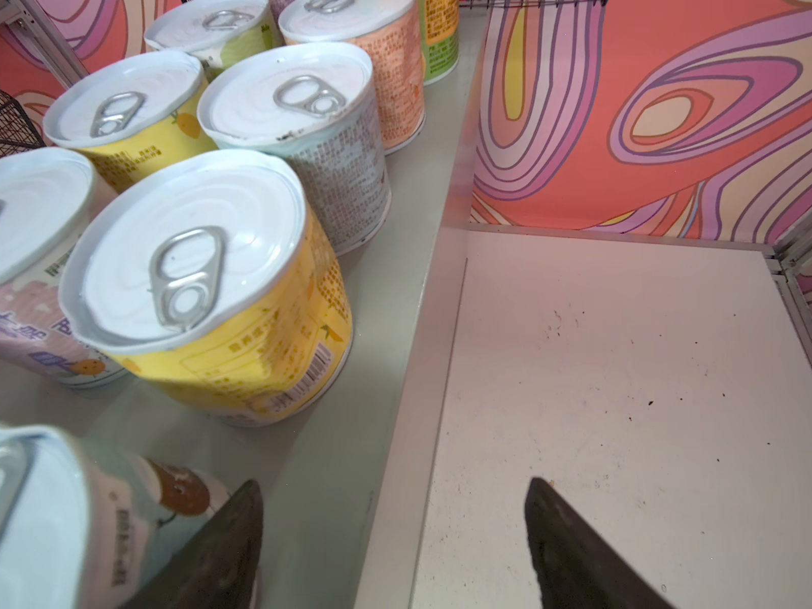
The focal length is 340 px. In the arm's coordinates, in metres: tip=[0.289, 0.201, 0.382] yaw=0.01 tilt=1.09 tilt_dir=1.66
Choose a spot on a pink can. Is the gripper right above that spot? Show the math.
Pink can: pixel (6, 218)
Going straight down, the gripper lands at: (431, 545)
Offset right in the picture ≈ -0.133 m
Offset up in the picture ≈ 0.083 m
Picture right, in the arm's axes = (cos(yaw), sin(yaw)) = (cos(0.01), sin(0.01)) = (1.000, 0.010)
Picture up, in the arm's axes = (-sin(yaw), cos(yaw)) = (-0.010, 1.000)
Move = offset right × picture right + offset up × picture up = -0.133 × (1.000, 0.010) + 0.083 × (-0.010, 1.000) = (-0.134, 0.082) m
New position = tip + move = (0.289, 0.201) + (-0.134, 0.082) = (0.155, 0.283) m
Length of the move = √((-0.134)² + 0.082²) = 0.157 m
Lined up (within 0.02 m)? 0.157 ≥ 0.02, so no
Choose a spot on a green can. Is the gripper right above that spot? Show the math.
Green can: pixel (443, 30)
Going straight down, the gripper lands at: (431, 545)
Offset right in the picture ≈ 0.043 m
Offset up in the picture ≈ 0.254 m
Picture right, in the arm's axes = (cos(yaw), sin(yaw)) = (cos(0.01), sin(0.01)) = (1.000, 0.010)
Picture up, in the arm's axes = (-sin(yaw), cos(yaw)) = (-0.010, 1.000)
Move = offset right × picture right + offset up × picture up = 0.043 × (1.000, 0.010) + 0.254 × (-0.010, 1.000) = (0.040, 0.254) m
New position = tip + move = (0.289, 0.201) + (0.040, 0.254) = (0.329, 0.455) m
Length of the move = √(0.040² + 0.254²) = 0.257 m
Lined up (within 0.02 m)? 0.257 ≥ 0.02, so no
